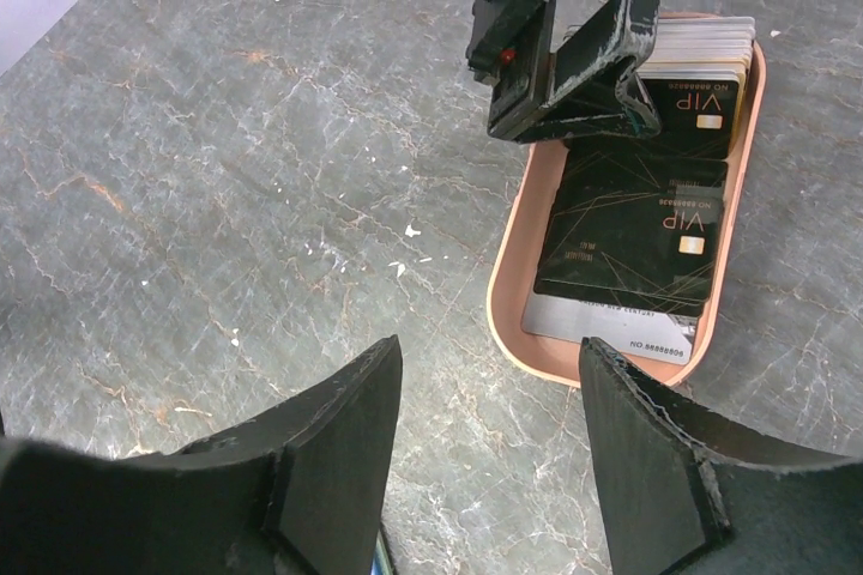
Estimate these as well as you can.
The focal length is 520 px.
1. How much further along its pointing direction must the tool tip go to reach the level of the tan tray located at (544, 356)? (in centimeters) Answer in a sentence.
Projected onto the approach axis, the distance from the fingertips to the tan tray located at (544, 356) comes to 6.0 cm.
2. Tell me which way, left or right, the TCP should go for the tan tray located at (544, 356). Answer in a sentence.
In the photo, the tan tray located at (544, 356) is found to the right of the gripper.
